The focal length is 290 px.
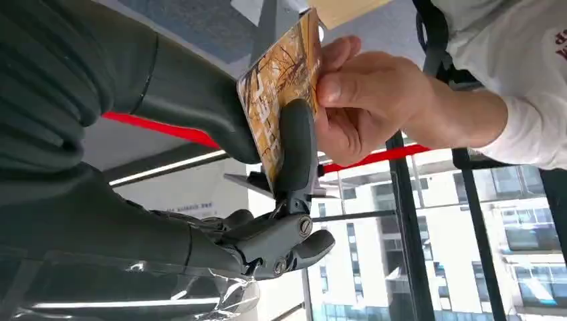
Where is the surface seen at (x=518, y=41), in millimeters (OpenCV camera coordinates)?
(536, -278, 655)

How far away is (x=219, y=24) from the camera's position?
1.610m

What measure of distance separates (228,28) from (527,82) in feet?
4.804

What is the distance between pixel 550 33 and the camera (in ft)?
1.942

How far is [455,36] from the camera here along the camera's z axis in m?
0.840

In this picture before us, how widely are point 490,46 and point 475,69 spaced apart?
0.081 m

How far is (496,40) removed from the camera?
28.12 inches

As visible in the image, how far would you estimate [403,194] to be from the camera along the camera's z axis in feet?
11.719

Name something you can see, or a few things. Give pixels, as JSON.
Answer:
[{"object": "card", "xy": [283, 100]}]

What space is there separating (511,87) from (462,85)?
40.8cm

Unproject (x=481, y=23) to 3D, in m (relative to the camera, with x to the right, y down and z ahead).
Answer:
(0.530, -0.374, 0.769)

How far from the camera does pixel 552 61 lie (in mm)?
572

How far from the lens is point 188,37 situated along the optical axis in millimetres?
1723

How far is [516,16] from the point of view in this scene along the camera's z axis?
67.1cm
